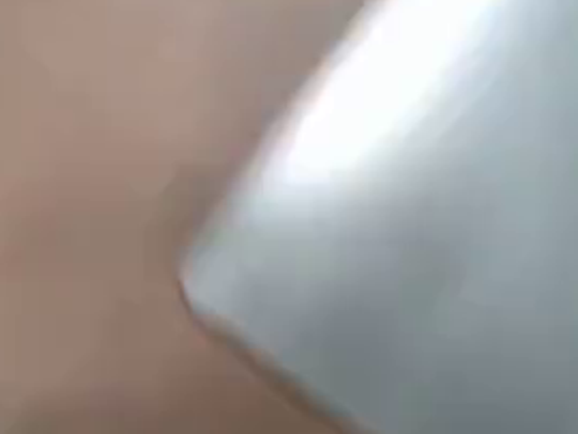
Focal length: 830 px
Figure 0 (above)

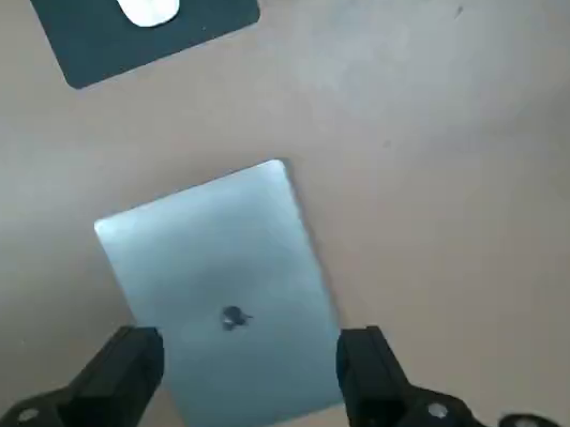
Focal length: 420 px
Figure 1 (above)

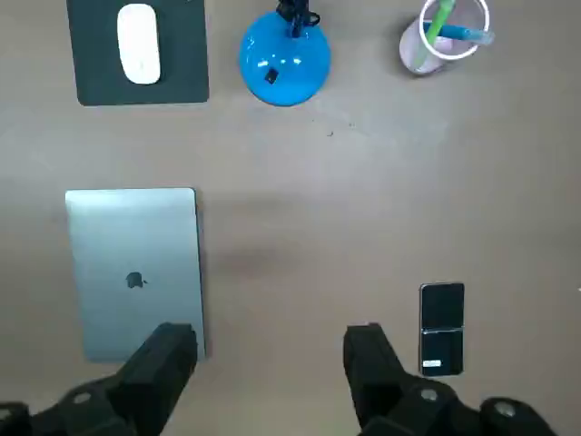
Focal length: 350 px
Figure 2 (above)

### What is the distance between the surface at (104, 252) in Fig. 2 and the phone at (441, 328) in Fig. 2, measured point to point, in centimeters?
approx 59.2 cm

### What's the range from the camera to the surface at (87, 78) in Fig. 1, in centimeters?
42.2 cm from the camera.

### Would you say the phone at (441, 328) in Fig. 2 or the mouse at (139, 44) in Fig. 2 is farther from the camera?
The phone is farther.

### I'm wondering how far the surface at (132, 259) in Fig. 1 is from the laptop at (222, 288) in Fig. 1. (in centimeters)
They're about 10.6 cm apart.

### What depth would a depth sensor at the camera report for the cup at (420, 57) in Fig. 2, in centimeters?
That's 49.5 cm.

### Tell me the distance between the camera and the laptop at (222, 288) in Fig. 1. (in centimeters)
Around 47.3 cm.

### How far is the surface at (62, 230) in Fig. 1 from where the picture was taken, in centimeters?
I'd estimate 45.6 cm.

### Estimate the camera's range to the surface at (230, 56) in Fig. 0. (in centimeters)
Maybe 23.8 cm.

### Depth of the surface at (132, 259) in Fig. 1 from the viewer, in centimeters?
It's roughly 46.1 cm from the lens.

